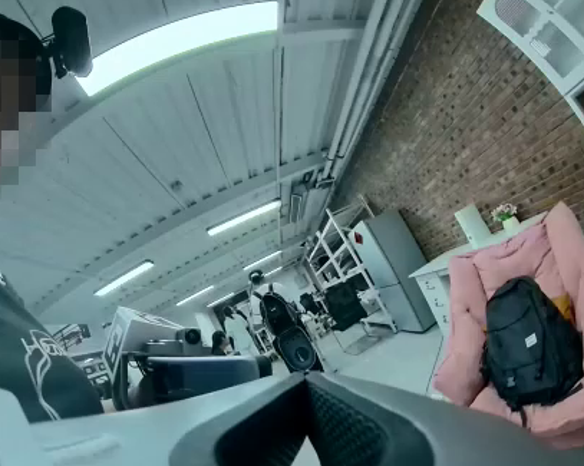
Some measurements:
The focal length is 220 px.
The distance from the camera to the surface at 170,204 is 2.7 metres.
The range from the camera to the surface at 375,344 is 2.6 metres.
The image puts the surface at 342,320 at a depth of 2.8 metres.
